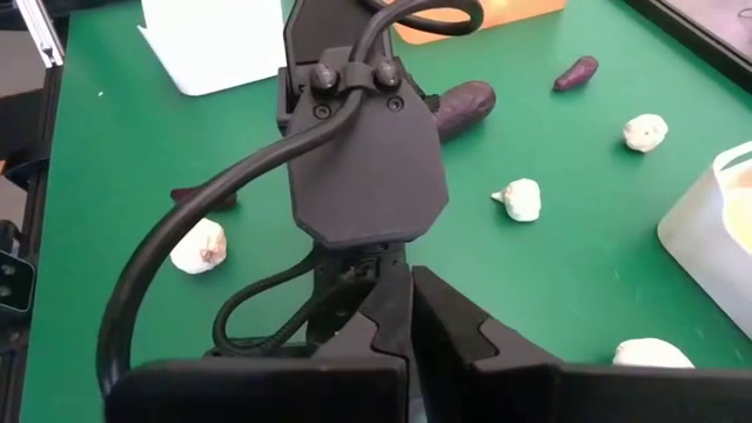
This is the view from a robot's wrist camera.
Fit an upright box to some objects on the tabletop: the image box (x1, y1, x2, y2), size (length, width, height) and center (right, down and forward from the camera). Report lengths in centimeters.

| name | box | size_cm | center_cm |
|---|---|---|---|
| white garlic bulb | [491, 179, 542, 222] | [3.9, 2.6, 2.8] | [12.0, -0.8, 32.1] |

